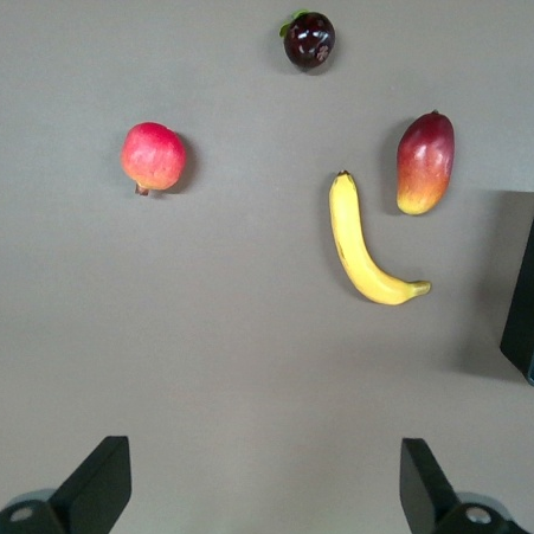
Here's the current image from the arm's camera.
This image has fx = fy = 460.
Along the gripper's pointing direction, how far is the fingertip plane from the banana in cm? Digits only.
42.3
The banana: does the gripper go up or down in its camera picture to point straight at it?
up
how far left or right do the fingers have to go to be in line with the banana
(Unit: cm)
12.3 right
